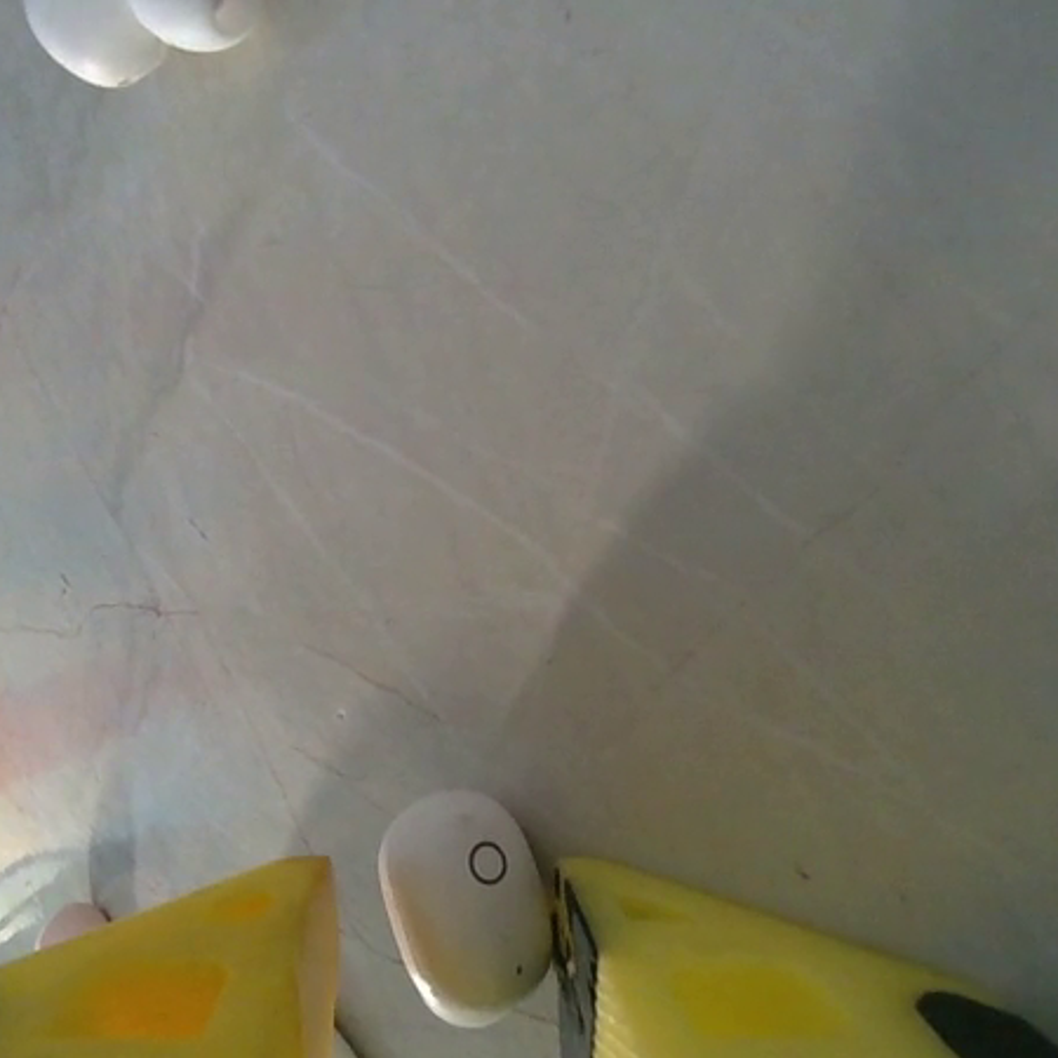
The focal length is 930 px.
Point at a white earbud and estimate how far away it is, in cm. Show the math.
Location: (469, 908)
Edges: (424, 797), (508, 1009)
Apparent span = √((508 − 424)² + (1009 − 797)²) = 228 px
Physical span ≈ 2.2 cm
Depth = focal length × physical span ÷ apparent span = 930 × 2.2 ÷ 228 = 9.0 cm
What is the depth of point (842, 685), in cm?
6.6
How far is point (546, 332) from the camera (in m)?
0.08
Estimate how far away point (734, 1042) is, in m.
0.06
